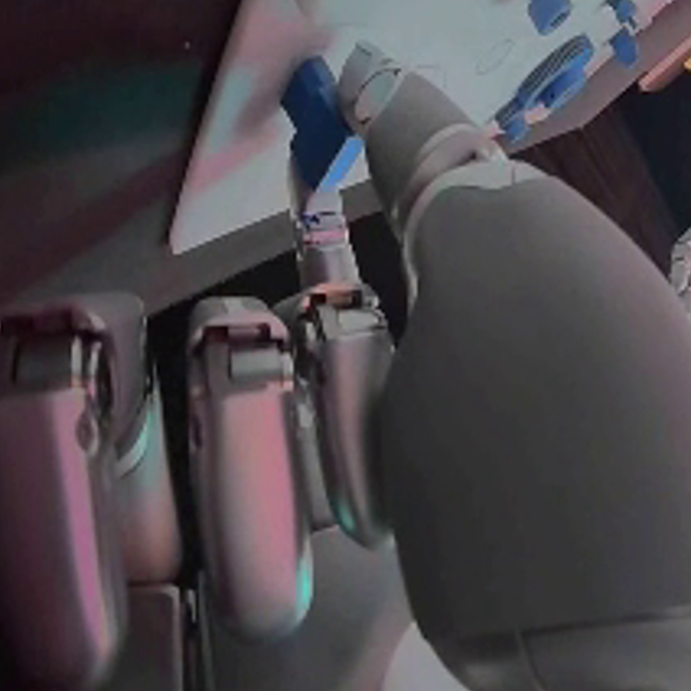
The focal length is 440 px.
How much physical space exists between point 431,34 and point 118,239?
0.124 metres

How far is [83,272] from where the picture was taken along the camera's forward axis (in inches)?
6.05

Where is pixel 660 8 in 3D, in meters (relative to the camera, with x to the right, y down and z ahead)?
(0.260, -0.223, 0.258)

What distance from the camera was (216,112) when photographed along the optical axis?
0.112 m

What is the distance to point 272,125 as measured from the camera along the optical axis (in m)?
0.137

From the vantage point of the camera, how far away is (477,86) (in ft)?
0.645

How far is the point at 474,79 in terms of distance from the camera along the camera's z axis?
18.7 centimetres

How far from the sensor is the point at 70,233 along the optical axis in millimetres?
128

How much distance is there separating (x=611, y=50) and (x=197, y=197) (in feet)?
1.149

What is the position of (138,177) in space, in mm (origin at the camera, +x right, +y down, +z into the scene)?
(-66, -40, 127)

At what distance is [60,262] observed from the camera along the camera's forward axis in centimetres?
13.8

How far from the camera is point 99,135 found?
0.101 metres

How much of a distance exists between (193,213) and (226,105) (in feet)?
0.171

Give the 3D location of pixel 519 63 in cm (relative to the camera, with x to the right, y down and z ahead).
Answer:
(9.3, -12.2, 20.3)

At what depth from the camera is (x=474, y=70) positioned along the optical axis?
0.573ft
